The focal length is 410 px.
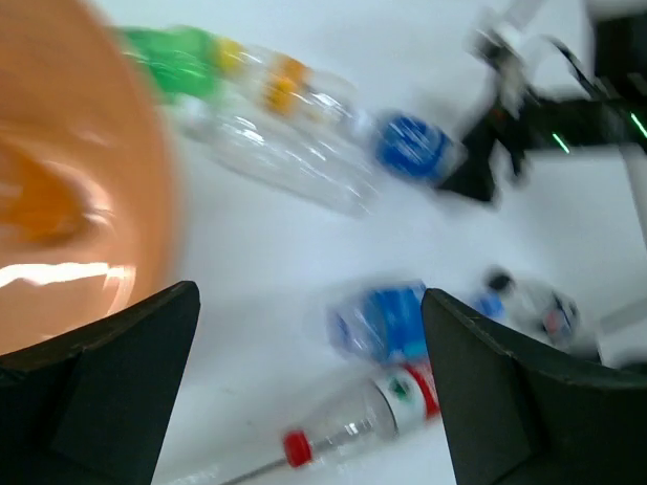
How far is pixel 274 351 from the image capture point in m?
0.419

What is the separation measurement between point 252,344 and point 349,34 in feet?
1.276

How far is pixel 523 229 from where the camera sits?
0.580 m

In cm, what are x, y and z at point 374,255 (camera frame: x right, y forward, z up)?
(6.0, 48.1, -1.5)

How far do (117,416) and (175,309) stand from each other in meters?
0.039

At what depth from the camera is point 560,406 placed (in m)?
0.061

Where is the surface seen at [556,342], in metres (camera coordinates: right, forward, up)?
(0.296, 0.516, -0.127)

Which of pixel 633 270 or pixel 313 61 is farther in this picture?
pixel 633 270

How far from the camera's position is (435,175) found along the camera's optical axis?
0.465 meters

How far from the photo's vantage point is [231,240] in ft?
1.373

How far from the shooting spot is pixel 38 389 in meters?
0.067

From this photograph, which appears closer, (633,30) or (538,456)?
(538,456)

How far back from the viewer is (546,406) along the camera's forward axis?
6.5 centimetres

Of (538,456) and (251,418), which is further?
(251,418)

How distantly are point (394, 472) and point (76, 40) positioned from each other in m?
0.474

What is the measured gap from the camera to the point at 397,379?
1.345ft

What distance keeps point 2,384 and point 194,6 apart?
1.555 ft

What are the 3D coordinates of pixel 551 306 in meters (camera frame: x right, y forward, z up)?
(0.281, 0.502, -0.079)

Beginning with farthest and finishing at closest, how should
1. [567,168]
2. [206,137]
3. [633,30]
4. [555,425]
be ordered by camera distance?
[567,168] > [206,137] > [633,30] > [555,425]

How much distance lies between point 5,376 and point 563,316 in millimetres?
562

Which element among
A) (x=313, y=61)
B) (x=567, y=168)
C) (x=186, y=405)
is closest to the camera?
(x=186, y=405)

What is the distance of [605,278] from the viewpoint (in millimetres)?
636

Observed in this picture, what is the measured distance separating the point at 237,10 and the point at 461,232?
0.377 m
